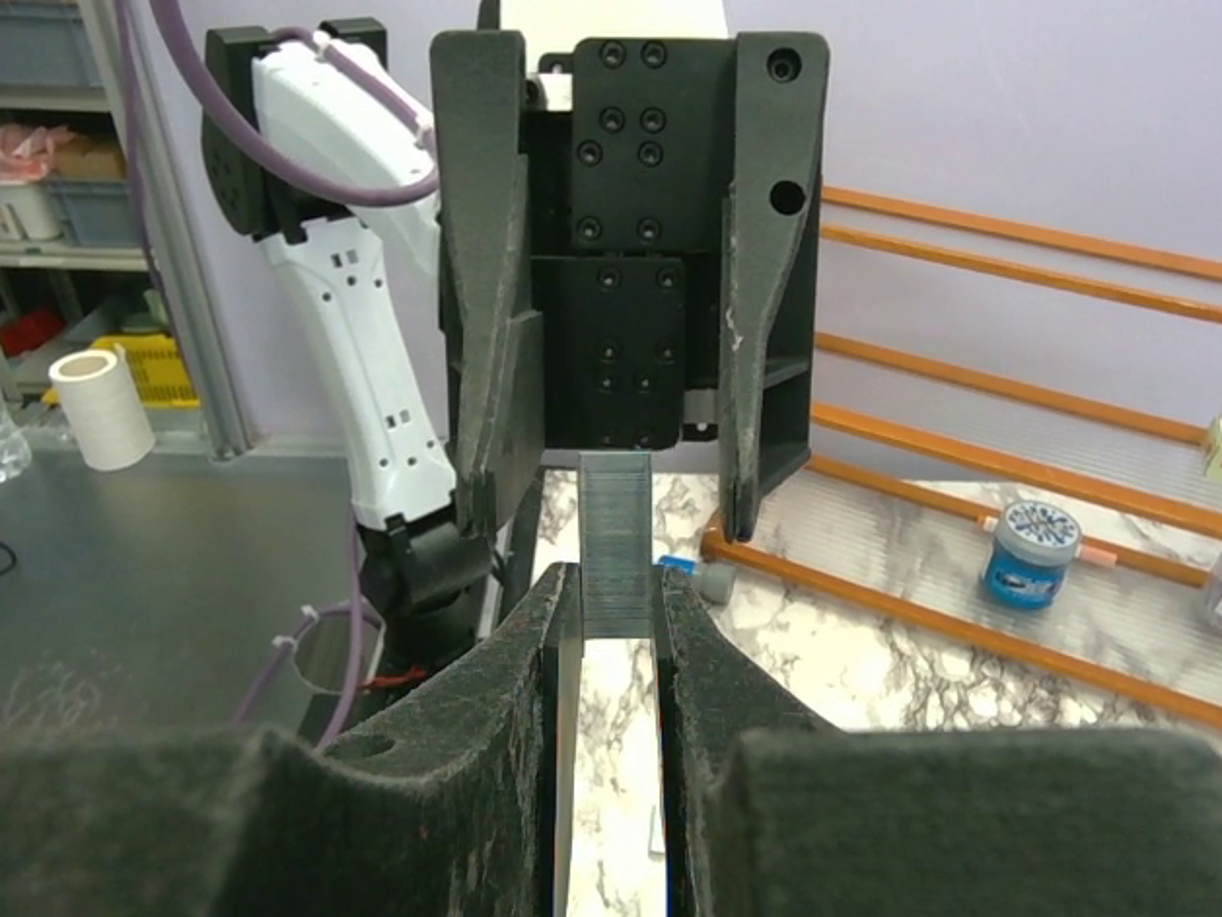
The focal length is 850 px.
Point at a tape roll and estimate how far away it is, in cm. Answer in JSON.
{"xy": [100, 409], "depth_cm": 80.2}
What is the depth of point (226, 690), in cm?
62.0
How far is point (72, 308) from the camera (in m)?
2.512
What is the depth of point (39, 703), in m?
0.603
